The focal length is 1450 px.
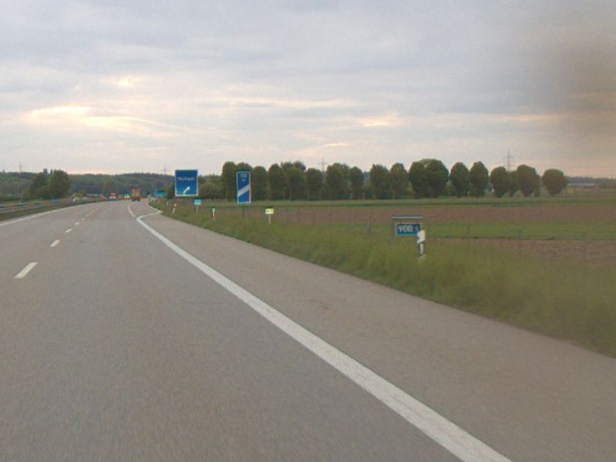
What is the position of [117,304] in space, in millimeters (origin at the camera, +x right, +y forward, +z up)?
(-2617, 19790, -975)

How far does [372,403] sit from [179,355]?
11.2 feet

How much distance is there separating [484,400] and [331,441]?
2.45 m

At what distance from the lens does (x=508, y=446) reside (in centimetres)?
924

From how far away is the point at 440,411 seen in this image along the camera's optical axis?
10.6m

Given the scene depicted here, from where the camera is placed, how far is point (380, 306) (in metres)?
20.6

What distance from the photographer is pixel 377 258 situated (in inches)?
1170

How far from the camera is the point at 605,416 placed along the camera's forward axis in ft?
34.5

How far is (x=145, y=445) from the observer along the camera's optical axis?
349 inches

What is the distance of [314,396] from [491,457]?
2653 millimetres

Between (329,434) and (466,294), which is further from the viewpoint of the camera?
(466,294)

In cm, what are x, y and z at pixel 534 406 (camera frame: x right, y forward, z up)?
(167, 1104, -123)

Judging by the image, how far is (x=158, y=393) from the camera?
1116 centimetres

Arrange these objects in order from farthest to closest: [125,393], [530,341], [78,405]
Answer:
[530,341]
[125,393]
[78,405]

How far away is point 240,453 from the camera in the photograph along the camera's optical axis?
28.3 feet

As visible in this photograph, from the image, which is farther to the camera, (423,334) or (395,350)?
(423,334)

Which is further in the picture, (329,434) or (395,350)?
(395,350)

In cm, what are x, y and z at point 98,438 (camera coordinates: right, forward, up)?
(-132, 909, -125)

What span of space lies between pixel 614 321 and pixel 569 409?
227 inches

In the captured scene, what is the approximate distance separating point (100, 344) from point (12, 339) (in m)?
0.97

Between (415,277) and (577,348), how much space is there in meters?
10.3

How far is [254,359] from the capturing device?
13643mm

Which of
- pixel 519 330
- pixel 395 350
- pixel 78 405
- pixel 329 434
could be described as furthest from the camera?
pixel 519 330
